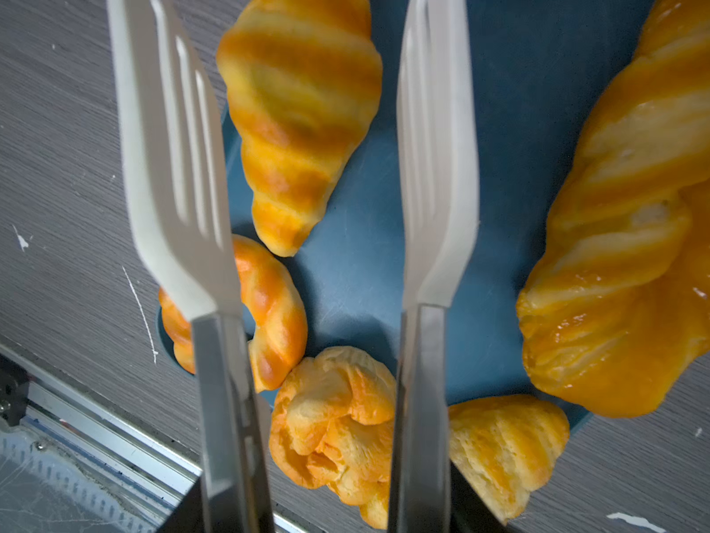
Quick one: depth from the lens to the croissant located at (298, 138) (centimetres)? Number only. 13.8
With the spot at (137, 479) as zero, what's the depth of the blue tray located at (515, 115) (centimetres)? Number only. -11.0
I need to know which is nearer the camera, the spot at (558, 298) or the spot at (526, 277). spot at (558, 298)
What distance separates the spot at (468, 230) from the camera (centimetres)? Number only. 6.5
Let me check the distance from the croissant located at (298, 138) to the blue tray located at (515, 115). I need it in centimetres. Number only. 11.1
